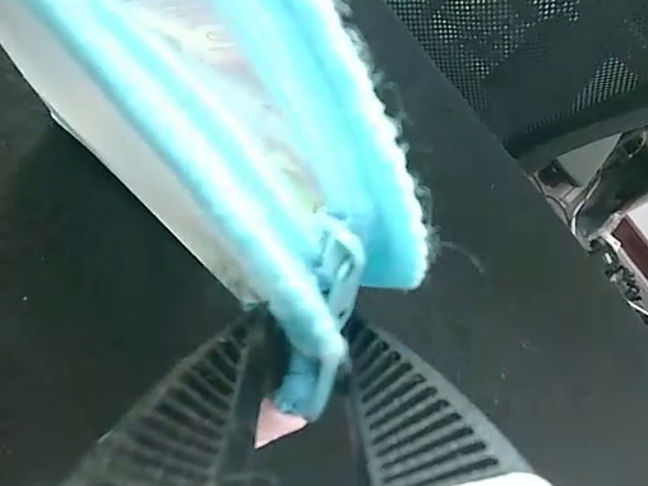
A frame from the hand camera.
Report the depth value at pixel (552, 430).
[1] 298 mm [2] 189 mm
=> 1
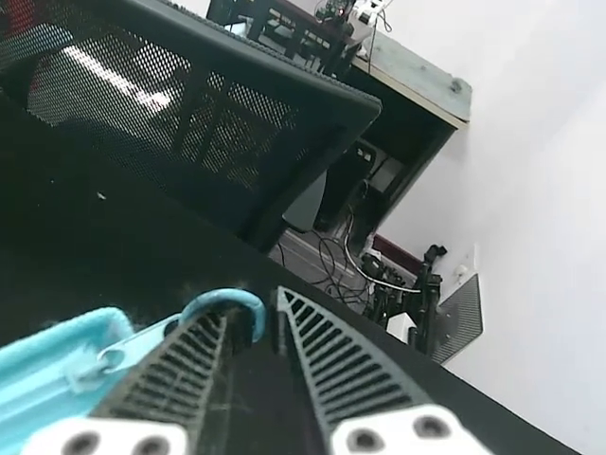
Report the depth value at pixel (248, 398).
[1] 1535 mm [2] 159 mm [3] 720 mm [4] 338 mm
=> 4
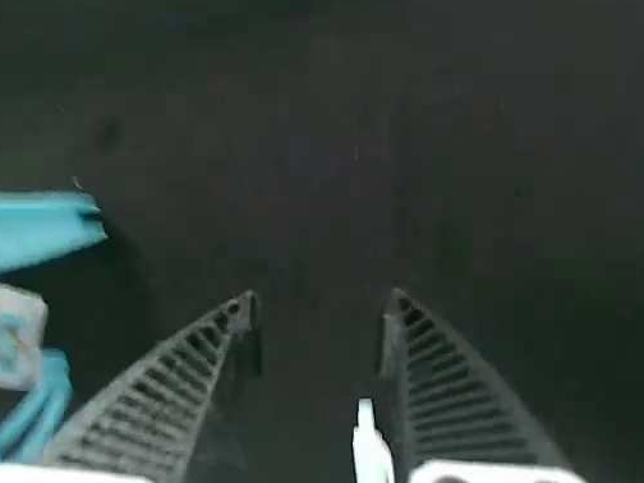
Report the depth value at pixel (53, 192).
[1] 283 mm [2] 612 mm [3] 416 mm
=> 1
